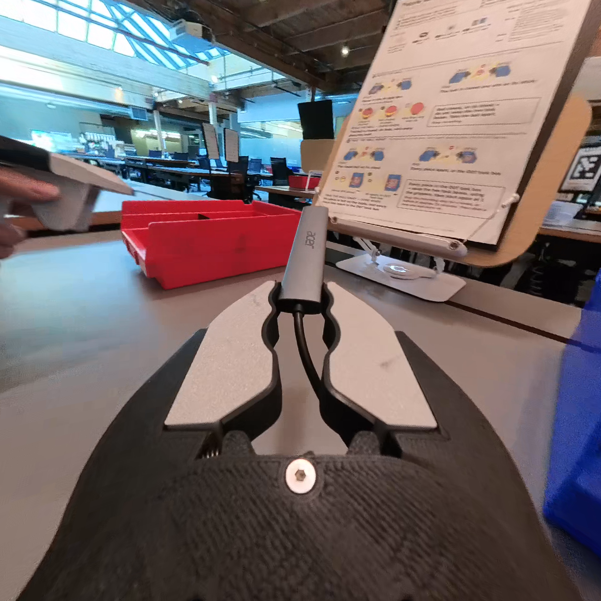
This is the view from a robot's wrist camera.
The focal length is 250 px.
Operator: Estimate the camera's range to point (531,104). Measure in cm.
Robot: 32.8 cm.
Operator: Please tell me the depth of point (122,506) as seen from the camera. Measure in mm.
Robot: 49 mm.
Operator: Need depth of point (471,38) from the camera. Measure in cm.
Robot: 38.7 cm.
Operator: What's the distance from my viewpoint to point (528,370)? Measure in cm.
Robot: 27.7 cm.
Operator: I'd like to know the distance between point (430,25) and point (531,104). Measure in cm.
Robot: 24.8 cm.
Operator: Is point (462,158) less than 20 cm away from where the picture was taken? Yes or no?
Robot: No.
